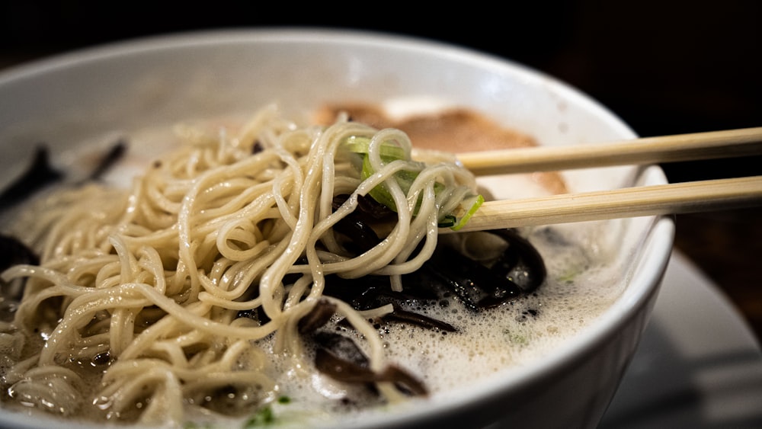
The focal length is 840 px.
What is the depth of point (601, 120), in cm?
26.0
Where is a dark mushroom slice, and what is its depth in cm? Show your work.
Position in the image: (358, 365)
Edge pixels: (317, 349), (427, 392)
Apparent span = √((427 - 317)² + (392 - 349)²) = 118 px
Physical span ≈ 2.7 cm
Distance from the camera = focal length · physical span / apparent span = 840 · 2.7 / 118 = 19.2 cm
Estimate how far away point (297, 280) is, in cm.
20.7
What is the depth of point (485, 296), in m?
0.21
